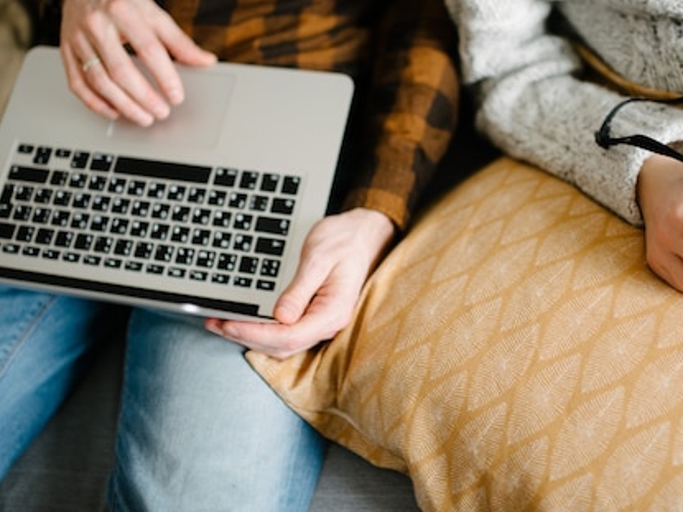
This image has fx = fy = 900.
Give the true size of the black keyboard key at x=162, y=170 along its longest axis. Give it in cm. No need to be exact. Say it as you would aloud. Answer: nine centimetres
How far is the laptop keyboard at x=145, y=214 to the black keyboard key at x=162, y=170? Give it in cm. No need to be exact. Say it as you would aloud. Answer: four centimetres
